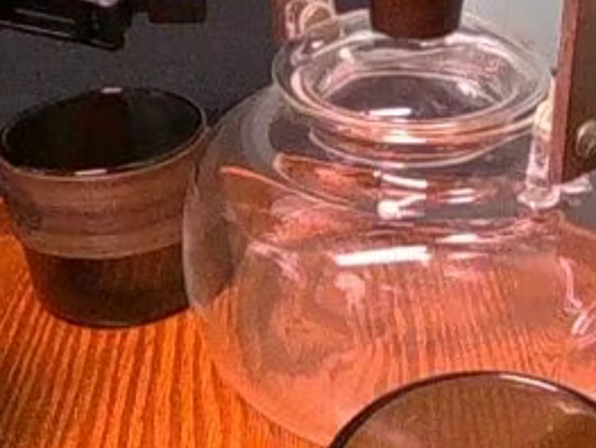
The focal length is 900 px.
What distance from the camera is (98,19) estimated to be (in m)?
0.287

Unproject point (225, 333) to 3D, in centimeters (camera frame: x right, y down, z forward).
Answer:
(-2.0, 3.1, 25.9)

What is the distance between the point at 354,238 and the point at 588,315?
0.202 ft

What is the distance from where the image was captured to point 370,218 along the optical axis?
226 millimetres

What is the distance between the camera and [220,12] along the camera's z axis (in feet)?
2.108

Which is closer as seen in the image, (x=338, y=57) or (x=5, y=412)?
(x=338, y=57)

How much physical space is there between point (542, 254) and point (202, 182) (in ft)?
0.342

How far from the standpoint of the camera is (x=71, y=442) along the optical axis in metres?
0.272

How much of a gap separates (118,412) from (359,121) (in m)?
0.119

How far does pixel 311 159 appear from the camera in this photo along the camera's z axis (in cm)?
24.1

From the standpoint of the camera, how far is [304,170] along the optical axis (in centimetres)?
24.1

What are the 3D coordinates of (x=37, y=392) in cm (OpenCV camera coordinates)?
(-8.0, 5.3, 29.4)

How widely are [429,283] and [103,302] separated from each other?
133mm

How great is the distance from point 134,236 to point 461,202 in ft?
0.395

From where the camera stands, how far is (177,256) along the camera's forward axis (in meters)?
0.307

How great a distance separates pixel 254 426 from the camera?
27.0 centimetres

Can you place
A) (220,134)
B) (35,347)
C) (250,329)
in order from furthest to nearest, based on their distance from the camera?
(35,347)
(220,134)
(250,329)

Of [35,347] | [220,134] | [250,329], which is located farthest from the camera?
[35,347]

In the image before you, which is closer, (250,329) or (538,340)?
(538,340)

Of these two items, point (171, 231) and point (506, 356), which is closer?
point (506, 356)

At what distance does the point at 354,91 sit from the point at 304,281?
2.07 inches

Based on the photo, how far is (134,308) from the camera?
12.34 inches

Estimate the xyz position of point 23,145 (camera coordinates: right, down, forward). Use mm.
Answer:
(-93, -27, 328)
